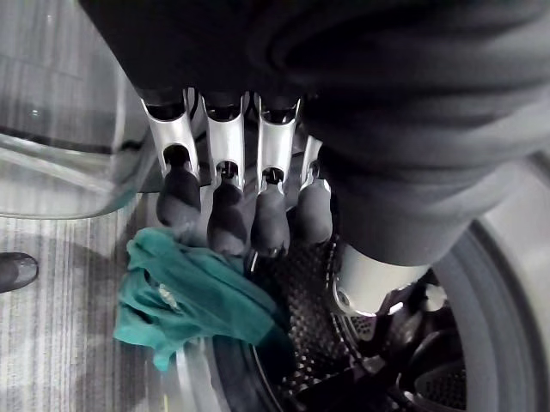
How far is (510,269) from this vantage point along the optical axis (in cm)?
13.5

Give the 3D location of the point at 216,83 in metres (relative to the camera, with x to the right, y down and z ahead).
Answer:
(-0.021, -0.041, 0.081)

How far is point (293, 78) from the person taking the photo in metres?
0.068

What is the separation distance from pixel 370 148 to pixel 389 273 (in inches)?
2.13

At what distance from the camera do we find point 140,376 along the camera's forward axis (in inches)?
21.23

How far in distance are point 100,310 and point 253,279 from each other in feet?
1.168

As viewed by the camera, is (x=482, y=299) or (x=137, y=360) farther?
(x=137, y=360)

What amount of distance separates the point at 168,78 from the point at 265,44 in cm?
3.8

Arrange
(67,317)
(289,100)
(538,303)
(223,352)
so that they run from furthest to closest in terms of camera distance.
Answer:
(67,317) > (223,352) > (538,303) > (289,100)

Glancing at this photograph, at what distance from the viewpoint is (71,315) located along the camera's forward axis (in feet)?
1.614

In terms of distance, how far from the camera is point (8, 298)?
1.456 ft

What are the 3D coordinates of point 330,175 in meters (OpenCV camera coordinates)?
(0.015, -0.012, 0.078)

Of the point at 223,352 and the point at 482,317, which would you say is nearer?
the point at 482,317

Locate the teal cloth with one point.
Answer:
(186, 300)

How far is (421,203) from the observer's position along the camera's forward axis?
0.217ft

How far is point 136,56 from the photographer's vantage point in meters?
0.074

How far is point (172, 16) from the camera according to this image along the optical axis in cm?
6.3

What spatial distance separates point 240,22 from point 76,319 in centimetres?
62.9
